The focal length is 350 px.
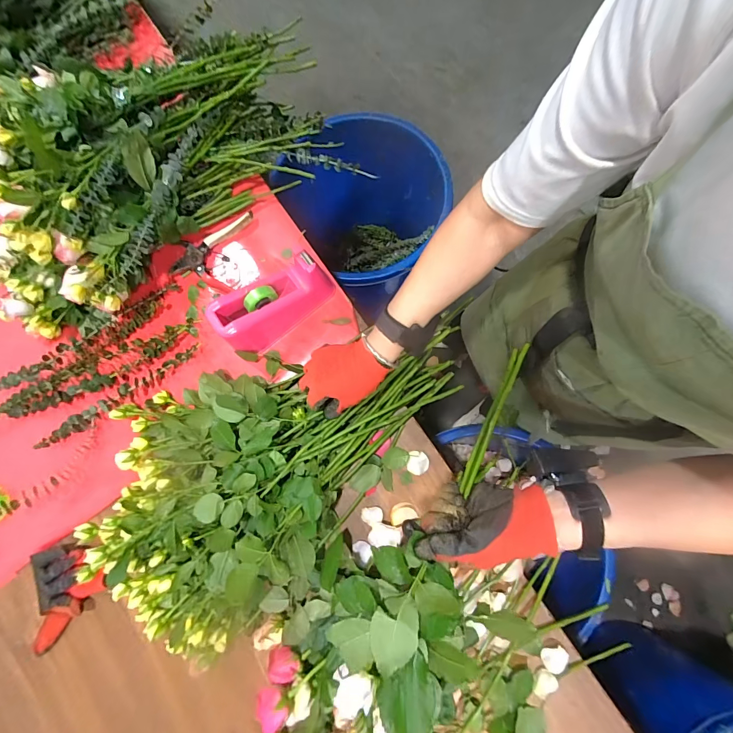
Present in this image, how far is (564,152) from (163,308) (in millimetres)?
661

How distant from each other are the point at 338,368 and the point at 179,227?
412 mm

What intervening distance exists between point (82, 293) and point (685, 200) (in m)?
0.712

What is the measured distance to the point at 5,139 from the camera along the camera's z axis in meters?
0.527

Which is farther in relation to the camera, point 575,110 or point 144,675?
point 144,675

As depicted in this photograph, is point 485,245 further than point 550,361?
No

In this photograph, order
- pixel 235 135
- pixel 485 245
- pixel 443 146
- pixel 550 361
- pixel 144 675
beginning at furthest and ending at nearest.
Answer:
pixel 443 146 > pixel 235 135 > pixel 144 675 > pixel 550 361 > pixel 485 245

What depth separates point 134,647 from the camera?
0.562 m

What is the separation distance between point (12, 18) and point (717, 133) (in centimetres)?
124.3

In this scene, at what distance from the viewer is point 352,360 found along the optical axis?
483 millimetres

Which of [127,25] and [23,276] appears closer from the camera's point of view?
[23,276]

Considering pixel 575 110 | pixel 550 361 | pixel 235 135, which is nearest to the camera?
pixel 575 110

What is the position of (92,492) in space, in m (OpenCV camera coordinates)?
(-0.481, 0.221, 0.614)

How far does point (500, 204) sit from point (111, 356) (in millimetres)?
668

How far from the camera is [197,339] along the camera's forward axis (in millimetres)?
642

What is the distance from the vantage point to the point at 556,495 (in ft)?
1.201

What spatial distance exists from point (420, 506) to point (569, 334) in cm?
35.5

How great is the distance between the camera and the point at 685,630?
1.231 metres

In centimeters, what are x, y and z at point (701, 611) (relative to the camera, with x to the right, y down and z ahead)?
(118.4, 86.4, 123.6)

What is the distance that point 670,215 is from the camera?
216 mm

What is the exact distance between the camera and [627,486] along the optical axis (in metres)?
0.352

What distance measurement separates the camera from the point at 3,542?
0.599m

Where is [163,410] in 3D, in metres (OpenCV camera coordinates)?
(-0.350, 0.075, 0.605)
